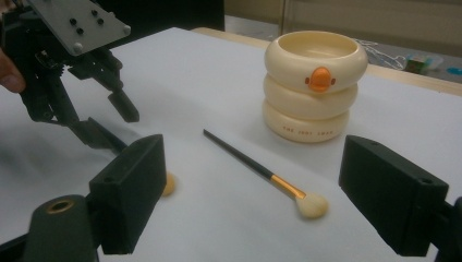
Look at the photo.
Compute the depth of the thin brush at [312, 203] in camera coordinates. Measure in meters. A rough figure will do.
0.20 m

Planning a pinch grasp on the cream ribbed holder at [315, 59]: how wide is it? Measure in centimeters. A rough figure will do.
9 cm

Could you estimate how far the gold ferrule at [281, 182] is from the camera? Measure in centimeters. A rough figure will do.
22 cm

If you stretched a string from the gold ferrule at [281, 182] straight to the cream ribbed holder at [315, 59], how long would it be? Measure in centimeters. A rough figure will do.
12 cm

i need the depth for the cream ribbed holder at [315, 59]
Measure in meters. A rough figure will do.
0.21 m

